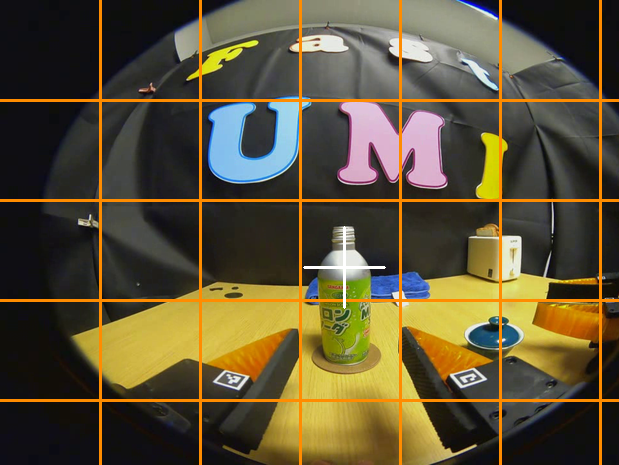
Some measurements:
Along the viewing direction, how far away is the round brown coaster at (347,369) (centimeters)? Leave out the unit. 20.5
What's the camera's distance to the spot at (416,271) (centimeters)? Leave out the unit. 58.8
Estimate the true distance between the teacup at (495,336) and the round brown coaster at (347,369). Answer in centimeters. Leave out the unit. 18.8
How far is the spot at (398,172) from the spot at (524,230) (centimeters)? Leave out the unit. 65.9
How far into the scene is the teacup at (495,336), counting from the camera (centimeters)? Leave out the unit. 13.2
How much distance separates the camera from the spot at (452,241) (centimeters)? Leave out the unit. 56.7
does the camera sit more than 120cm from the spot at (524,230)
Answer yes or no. No
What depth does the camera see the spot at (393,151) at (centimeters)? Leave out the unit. 51.1
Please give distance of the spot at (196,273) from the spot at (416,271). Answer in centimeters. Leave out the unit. 73.7
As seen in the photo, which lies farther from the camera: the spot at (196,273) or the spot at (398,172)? spot at (196,273)
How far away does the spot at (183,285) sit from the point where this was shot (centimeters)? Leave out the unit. 60.3
